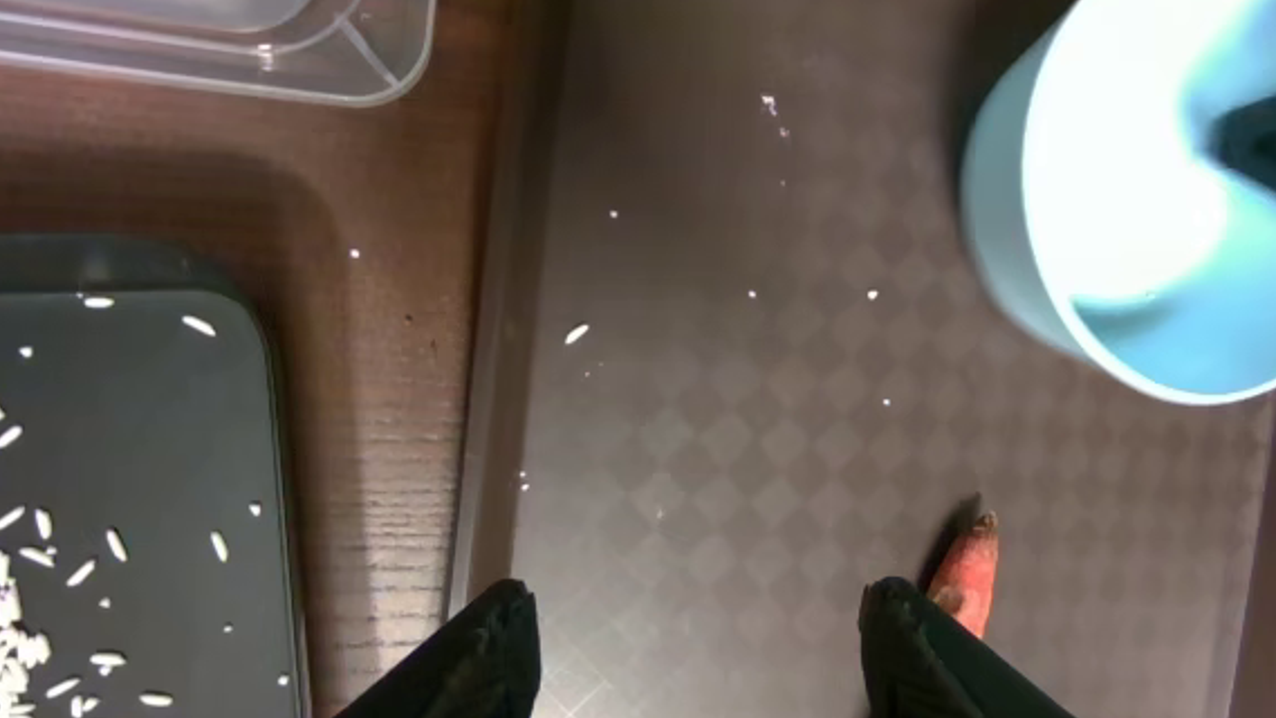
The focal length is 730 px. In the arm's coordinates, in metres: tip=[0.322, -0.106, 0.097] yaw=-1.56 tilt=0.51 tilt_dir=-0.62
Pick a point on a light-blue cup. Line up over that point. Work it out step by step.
Light-blue cup: at (1164, 270)
Spot straight below the gripper: (565, 463)
Gap right in the picture ≈ 0.192 m
Gap up in the picture ≈ 0.057 m
Picture right, in the arm's axes = (cos(yaw), sin(yaw)) = (cos(-1.56), sin(-1.56)) = (0.011, -1.000)
Picture up, in the arm's axes = (-sin(yaw), cos(yaw)) = (1.000, 0.011)
Move = gap right × picture right + gap up × picture up = 0.192 × (0.011, -1.000) + 0.057 × (1.000, 0.011) = (0.059, -0.191) m
New position = tip + move = (0.322, -0.106) + (0.059, -0.191) = (0.381, -0.297) m
Distance to move = √(0.059² + (-0.191)²) = 0.200 m
Lined up before moving (within 0.02 m)? 0.200 ≥ 0.02, so no
